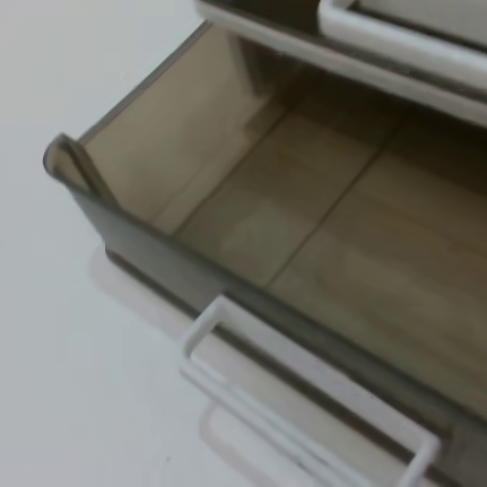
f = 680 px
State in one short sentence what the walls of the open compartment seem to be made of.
They seem to be made of translucent, smoky plastic.
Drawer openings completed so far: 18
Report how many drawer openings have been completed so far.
18 drawer openings
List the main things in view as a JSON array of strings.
["open translucent drawer", "white handles", "white surface"]
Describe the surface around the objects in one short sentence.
The surface is plain, smooth and whitish.
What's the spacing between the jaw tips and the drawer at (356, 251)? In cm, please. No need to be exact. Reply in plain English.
The Euclidean distance from the gripper fingertips to the drawer at (356, 251) is 25 cm.
